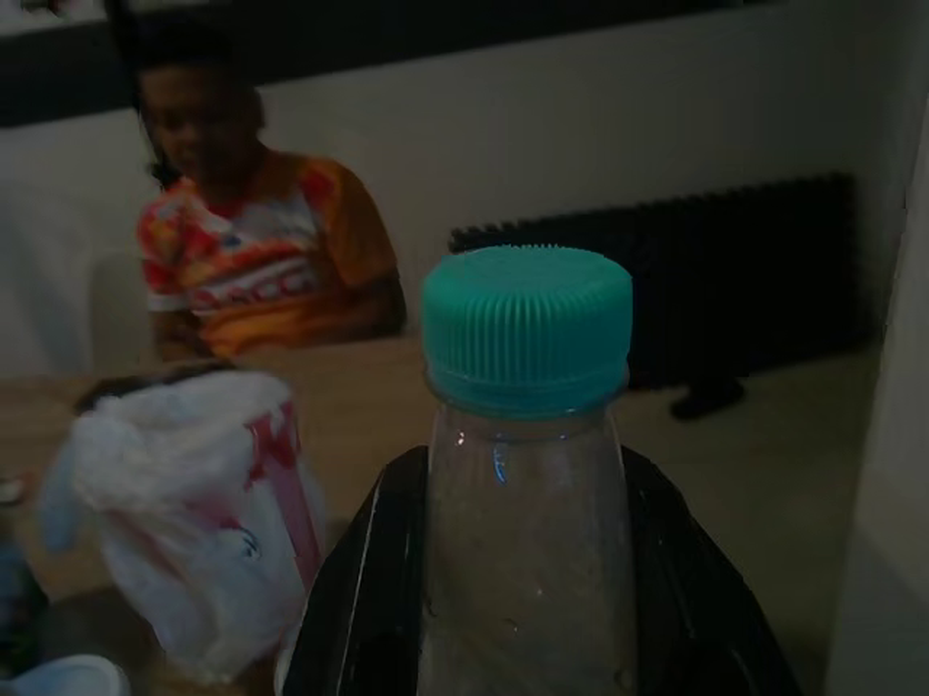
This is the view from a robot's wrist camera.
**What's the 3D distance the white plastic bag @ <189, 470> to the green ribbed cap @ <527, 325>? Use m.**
0.240 m or so.

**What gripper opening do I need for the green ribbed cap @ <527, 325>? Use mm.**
It's about 26 mm across.

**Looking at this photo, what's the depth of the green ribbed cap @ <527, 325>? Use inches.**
The green ribbed cap @ <527, 325> sits about 2.6 in away.

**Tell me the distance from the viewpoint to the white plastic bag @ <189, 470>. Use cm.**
26.0 cm from the camera.

